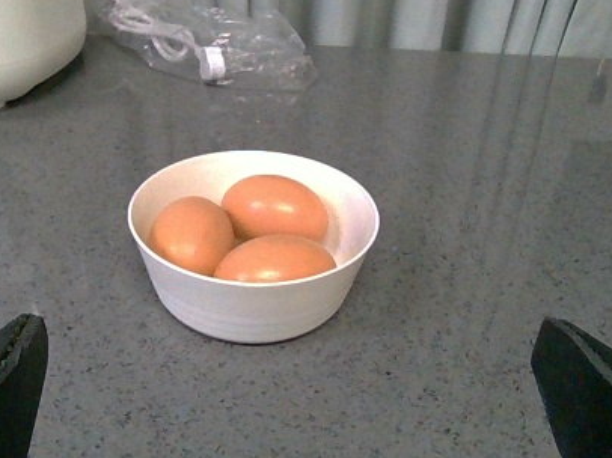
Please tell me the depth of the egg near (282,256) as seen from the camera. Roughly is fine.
About 0.26m from the camera.

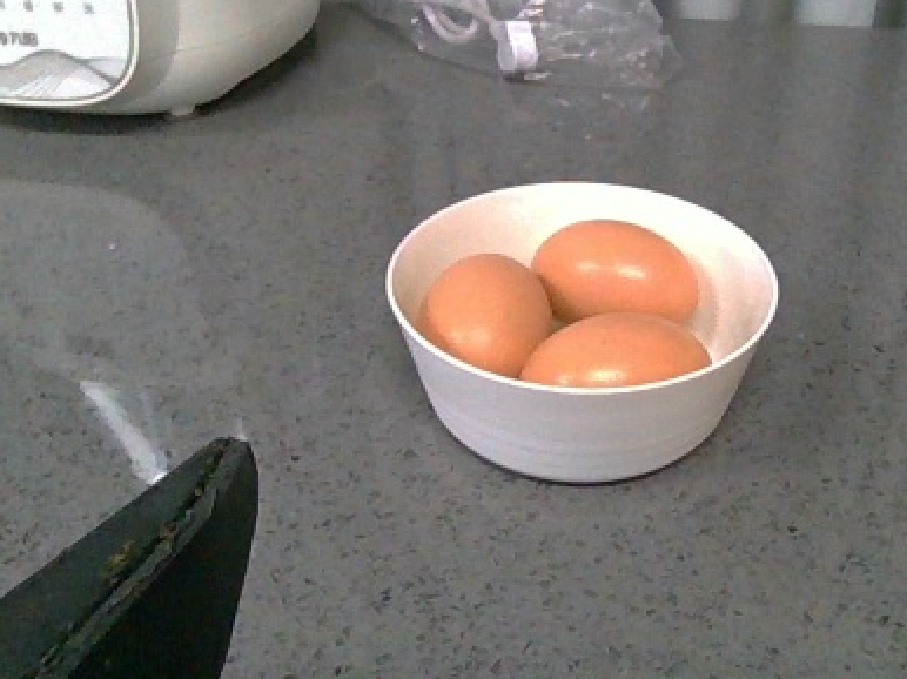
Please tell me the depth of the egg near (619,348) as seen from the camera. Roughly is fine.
About 0.26m from the camera.

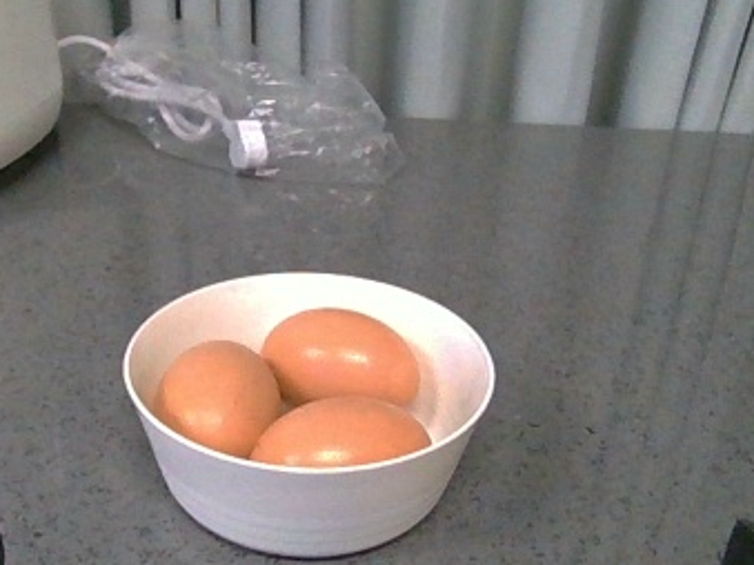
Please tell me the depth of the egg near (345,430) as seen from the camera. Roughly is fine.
About 0.26m from the camera.

